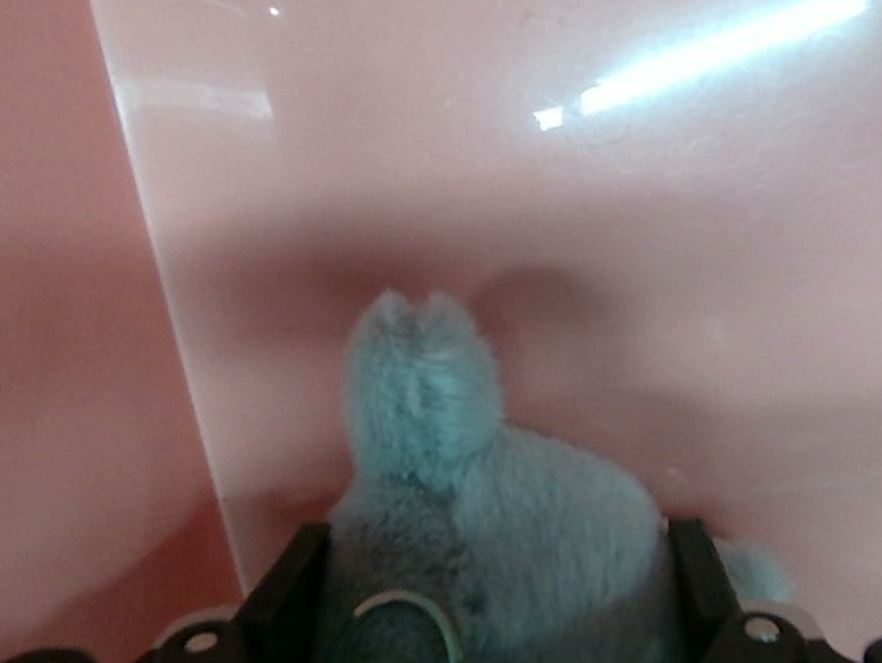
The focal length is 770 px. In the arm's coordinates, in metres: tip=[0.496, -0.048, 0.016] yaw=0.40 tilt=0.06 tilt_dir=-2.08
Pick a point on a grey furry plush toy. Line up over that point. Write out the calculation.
Grey furry plush toy: pixel (487, 507)
Going straight down, the gripper lands at: (502, 551)
Offset right in the image ≈ 0.000 m
Offset up in the image ≈ 0.023 m
Image right, in the arm's axes = (cos(yaw), sin(yaw)) = (cos(0.40), sin(0.40)) = (0.921, 0.389)
Image up, in the arm's axes = (-sin(yaw), cos(yaw)) = (-0.389, 0.921)
Move = offset right × image right + offset up × image up = 0.000 × (0.921, 0.389) + 0.023 × (-0.389, 0.921) = (-0.009, 0.021) m
Target = tip + move = (0.496, -0.048) + (-0.009, 0.021) = (0.487, -0.027) m
Length of the move = √((-0.009)² + 0.021²) = 0.023 m
Lined up already (within 0.02 m)? 0.023 ≥ 0.02, so no
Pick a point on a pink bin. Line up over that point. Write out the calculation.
Pink bin: pixel (746, 190)
Going straight down, the gripper lands at: (502, 551)
Offset right in the image ≈ 0.054 m
Offset up in the image ≈ 0.076 m
Image right, in the arm's axes = (cos(yaw), sin(yaw)) = (cos(0.40), sin(0.40)) = (0.921, 0.389)
Image up, in the arm's axes = (-sin(yaw), cos(yaw)) = (-0.389, 0.921)
Move = offset right × image right + offset up × image up = 0.054 × (0.921, 0.389) + 0.076 × (-0.389, 0.921) = (0.020, 0.091) m
Target = tip + move = (0.496, -0.048) + (0.020, 0.091) = (0.516, 0.043) m
Length of the move = √(0.020² + 0.091²) = 0.093 m
Lined up already (within 0.02 m)? 0.093 ≥ 0.02, so no
